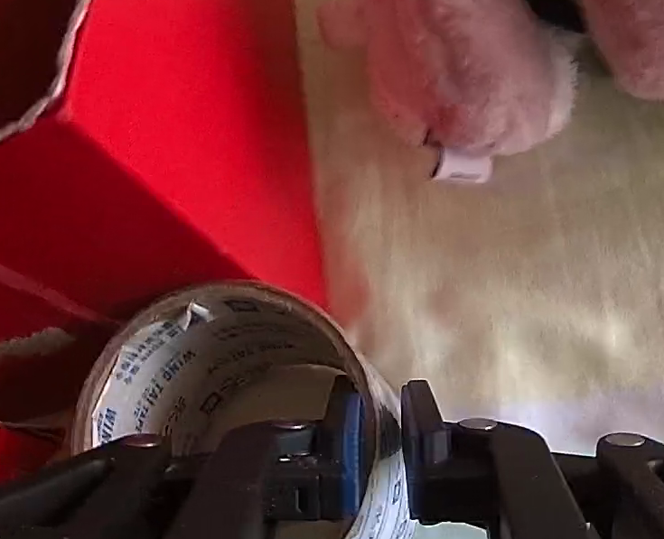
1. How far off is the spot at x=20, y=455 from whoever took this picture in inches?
8.3 inches, roughly.
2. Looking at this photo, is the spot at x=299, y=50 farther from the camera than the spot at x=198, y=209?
yes
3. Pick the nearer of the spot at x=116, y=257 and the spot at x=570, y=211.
It's the spot at x=116, y=257.
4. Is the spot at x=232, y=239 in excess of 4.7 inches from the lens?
yes
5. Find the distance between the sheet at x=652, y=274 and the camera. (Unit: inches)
Somewhere near 7.2 inches.
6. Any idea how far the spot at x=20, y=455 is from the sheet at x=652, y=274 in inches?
Looks like 8.5 inches.
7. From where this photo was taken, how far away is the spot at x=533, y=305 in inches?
Estimated at 7.7 inches.
